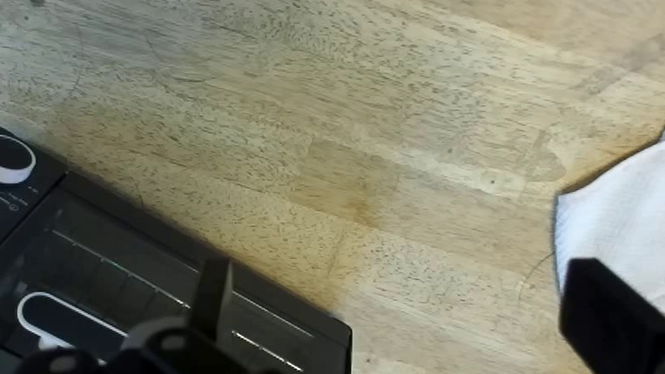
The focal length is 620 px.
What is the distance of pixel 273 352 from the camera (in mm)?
489

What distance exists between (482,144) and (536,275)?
139 millimetres

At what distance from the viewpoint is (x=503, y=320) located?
1.935 feet

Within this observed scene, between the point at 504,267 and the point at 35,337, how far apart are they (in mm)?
392

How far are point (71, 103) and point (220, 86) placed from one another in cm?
12.9

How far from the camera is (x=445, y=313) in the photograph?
1.927ft

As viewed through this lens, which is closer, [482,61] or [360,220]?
[482,61]

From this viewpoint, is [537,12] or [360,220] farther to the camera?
[360,220]

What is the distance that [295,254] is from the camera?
56.2 centimetres

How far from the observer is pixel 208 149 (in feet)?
1.71

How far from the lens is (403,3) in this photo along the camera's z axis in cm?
47.3

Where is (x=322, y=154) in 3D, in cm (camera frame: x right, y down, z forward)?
(-0.9, -2.8, 52.3)

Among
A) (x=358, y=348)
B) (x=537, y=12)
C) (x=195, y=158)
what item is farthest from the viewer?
(x=358, y=348)

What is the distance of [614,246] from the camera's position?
55.1 centimetres

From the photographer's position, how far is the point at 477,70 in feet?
1.62

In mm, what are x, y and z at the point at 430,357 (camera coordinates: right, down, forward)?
(95, 167, 608)

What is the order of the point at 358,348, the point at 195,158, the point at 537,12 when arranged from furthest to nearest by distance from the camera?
the point at 358,348 → the point at 195,158 → the point at 537,12

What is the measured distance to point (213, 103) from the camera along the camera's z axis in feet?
1.66

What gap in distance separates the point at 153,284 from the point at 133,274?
0.02 m

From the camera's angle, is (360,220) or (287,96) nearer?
(287,96)

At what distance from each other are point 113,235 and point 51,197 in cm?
5.5

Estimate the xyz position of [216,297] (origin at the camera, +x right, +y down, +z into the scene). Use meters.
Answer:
(-0.025, 0.024, 0.132)

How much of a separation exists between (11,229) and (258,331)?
20.4 centimetres
